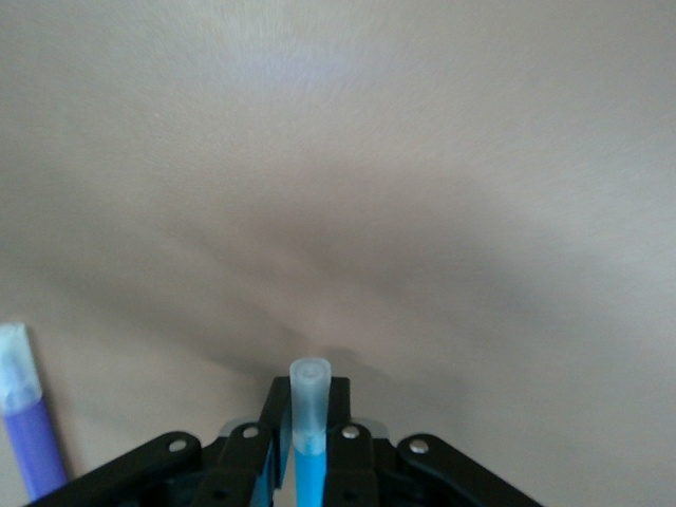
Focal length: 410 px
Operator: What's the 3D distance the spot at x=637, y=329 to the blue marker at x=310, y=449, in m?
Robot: Estimated: 0.150 meters.
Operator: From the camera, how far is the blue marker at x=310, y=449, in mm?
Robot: It's roughly 155 millimeters from the lens.
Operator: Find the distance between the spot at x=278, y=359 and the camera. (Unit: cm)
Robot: Looks like 18.2 centimeters.
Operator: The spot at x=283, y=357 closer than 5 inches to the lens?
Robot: No.
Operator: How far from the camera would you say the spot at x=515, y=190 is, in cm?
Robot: Around 15.9 centimeters.
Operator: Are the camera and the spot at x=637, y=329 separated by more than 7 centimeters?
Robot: Yes.
